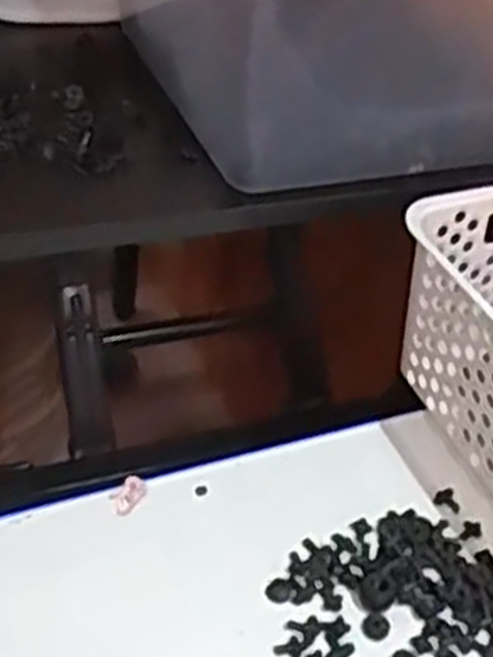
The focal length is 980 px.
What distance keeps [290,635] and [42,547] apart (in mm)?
128

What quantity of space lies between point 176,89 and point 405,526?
0.979 feet

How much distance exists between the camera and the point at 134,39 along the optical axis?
68.8 centimetres

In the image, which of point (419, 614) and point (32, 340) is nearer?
point (419, 614)

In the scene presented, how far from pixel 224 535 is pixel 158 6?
41.4cm

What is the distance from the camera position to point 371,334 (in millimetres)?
896

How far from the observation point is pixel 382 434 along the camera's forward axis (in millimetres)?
577

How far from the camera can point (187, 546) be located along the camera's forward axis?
0.507 metres

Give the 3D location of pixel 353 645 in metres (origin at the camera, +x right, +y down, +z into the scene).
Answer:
(0.049, 0.145, 0.475)

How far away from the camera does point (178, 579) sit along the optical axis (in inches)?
19.42

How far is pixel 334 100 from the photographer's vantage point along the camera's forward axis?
56.3 cm

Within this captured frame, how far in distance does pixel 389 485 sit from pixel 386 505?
14 mm

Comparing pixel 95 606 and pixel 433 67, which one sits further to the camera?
pixel 433 67

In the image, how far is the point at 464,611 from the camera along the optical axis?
49.4 centimetres

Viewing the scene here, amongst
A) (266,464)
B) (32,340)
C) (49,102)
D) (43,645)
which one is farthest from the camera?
(32,340)

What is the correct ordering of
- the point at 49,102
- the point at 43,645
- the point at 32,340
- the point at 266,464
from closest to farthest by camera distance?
the point at 43,645 → the point at 266,464 → the point at 49,102 → the point at 32,340

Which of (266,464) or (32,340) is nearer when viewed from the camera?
(266,464)

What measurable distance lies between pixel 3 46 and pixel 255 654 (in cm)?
47.0

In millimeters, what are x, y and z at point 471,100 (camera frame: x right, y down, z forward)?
(140, -141, 595)

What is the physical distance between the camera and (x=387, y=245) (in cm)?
83.5

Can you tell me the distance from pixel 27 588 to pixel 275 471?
0.468 ft

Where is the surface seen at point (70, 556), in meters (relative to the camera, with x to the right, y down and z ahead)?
(-0.086, 0.110, 0.499)

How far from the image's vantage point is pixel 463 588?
0.503 m
